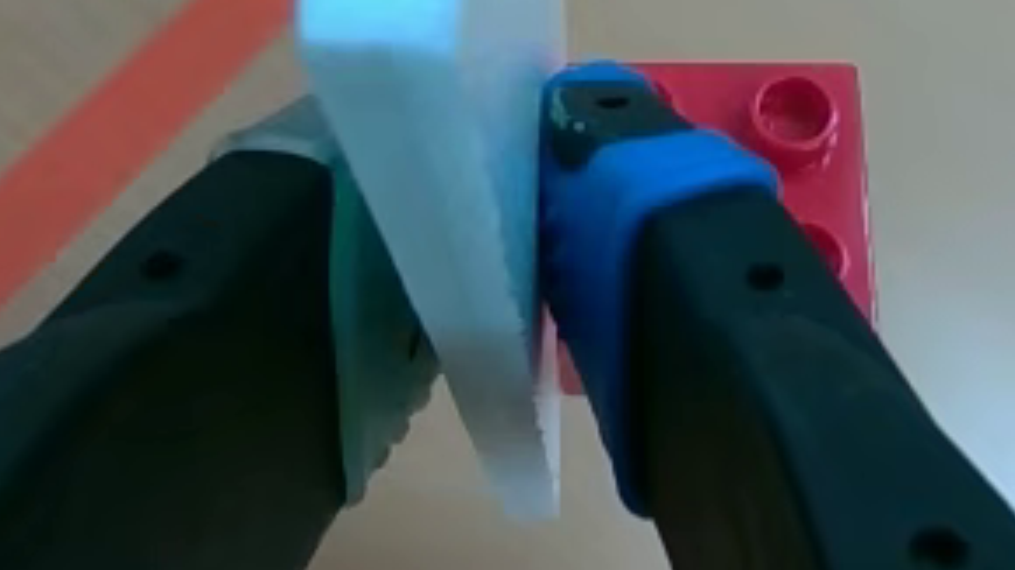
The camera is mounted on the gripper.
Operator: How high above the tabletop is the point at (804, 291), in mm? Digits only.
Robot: 154
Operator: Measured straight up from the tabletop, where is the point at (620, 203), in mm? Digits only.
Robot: 144
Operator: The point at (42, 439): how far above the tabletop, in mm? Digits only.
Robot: 163
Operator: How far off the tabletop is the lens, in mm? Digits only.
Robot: 235
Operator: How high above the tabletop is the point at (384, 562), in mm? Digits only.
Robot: 0
